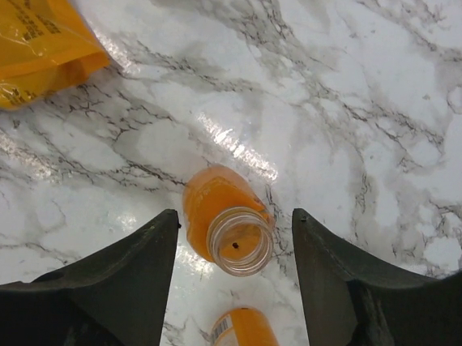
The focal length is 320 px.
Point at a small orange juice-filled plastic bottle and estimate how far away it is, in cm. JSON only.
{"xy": [243, 341], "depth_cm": 27.2}
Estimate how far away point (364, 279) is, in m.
0.066
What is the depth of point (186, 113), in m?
0.275
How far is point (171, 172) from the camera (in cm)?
28.1
